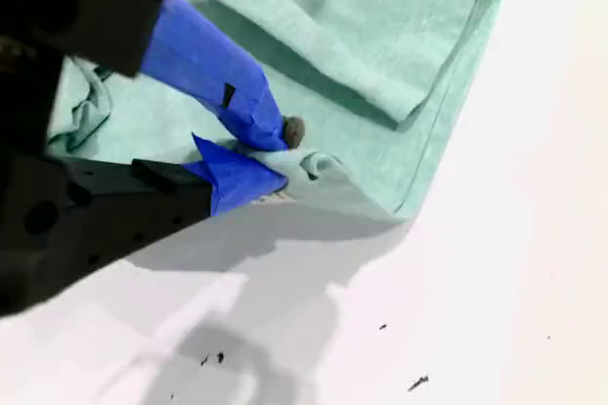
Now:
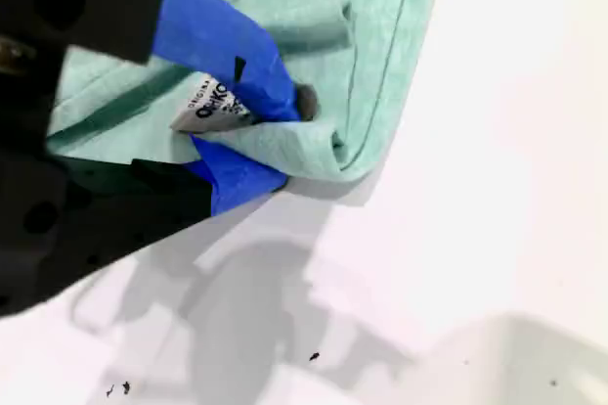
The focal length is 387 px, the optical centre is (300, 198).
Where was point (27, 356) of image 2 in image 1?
[90, 335]
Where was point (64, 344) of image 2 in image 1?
[139, 322]
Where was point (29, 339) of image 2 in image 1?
[93, 321]
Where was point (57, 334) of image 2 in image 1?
[131, 313]
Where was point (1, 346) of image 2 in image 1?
[53, 329]
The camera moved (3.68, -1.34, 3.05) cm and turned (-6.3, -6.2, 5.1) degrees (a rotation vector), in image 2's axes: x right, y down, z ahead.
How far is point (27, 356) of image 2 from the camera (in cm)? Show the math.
In image 1: (90, 335)
Lens distortion: small
With the camera's turn undone = (90, 335) rotated by (6.3, 6.2, -5.1) degrees = (157, 298)
Disparity in x = 157 - 27 = 130 px
Pixels from centre = 157 - 300 = -143 px
Depth = (focal length * move right - pixels from centre * move ahead) / disparity = (387 * 3.68 - (-143) * 3.05) / 130 = (1424.16 - (-436.15)) / 130 = 1860.31 / 130 = 14.3 cm
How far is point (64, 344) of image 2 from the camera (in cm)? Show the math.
In image 1: (139, 322)
Lens distortion: small
With the camera's turn undone = (139, 322) rotated by (6.3, 6.2, -5.1) degrees = (199, 284)
Disparity in x = 199 - 64 = 135 px
Pixels from centre = 199 - 300 = -101 px
Depth = (focal length * move right - pixels from centre * move ahead) / disparity = (387 * 3.68 - (-101) * 3.05) / 135 = (1424.16 - (-308.05)) / 135 = 1732.21 / 135 = 12.8 cm
